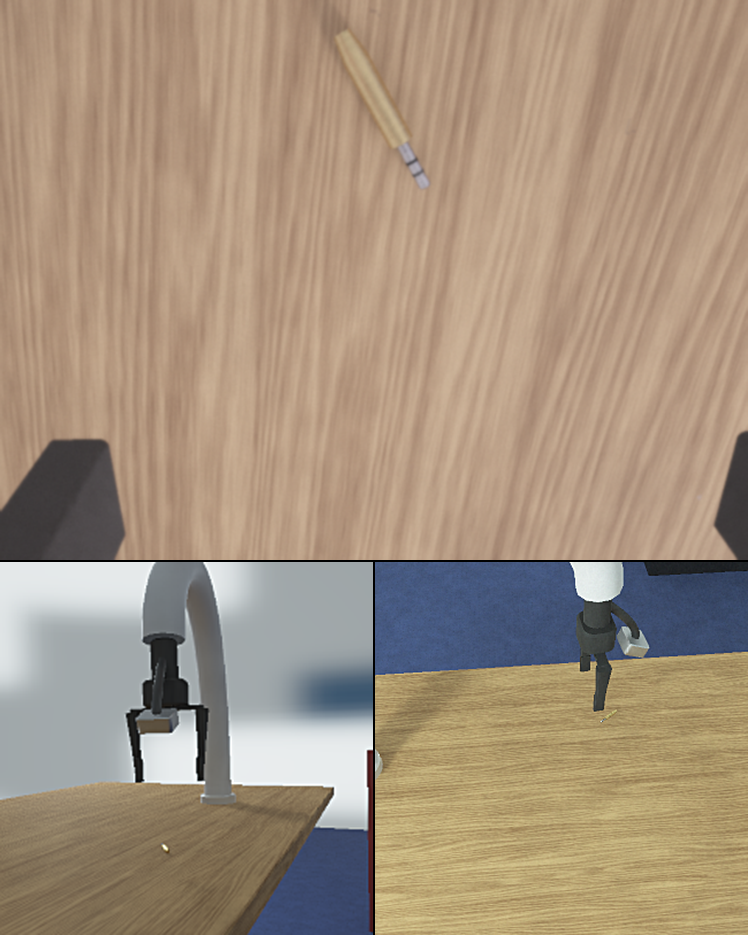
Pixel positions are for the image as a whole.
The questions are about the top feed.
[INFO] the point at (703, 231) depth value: 183 millimetres.
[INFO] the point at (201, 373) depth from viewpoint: 200 millimetres.
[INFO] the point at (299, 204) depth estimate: 180 millimetres.
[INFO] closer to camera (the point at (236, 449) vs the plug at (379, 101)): The plug at (379, 101).
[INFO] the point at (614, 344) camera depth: 197 millimetres.
